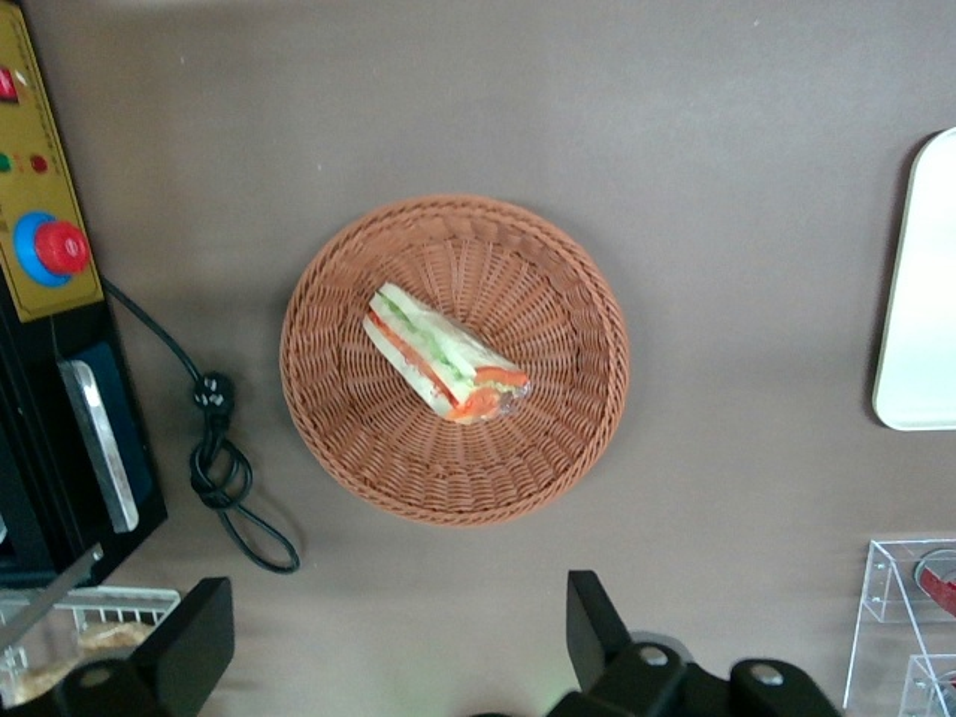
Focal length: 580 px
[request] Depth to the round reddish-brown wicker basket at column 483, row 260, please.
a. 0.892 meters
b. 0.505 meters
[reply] b.
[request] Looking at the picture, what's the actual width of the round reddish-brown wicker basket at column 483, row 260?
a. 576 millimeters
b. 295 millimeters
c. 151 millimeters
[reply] b.
